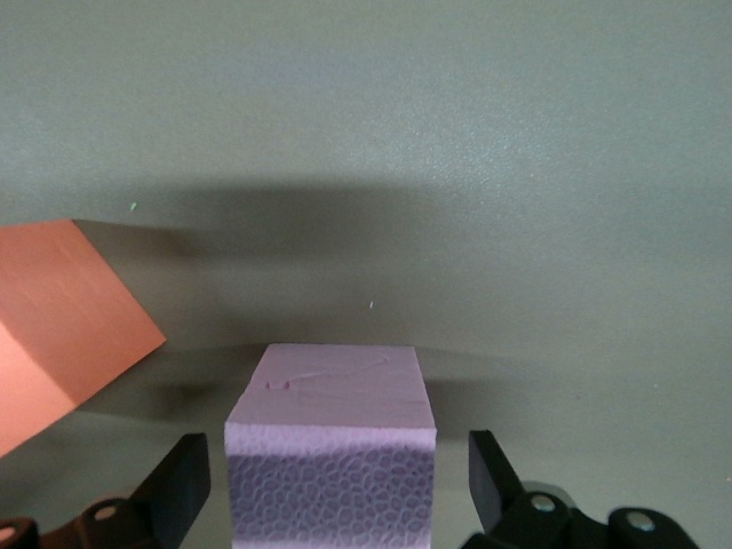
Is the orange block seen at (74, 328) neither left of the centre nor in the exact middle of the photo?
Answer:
no
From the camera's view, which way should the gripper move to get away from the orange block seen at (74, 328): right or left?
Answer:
right
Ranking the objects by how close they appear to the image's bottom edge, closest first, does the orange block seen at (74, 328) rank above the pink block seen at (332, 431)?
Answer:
no
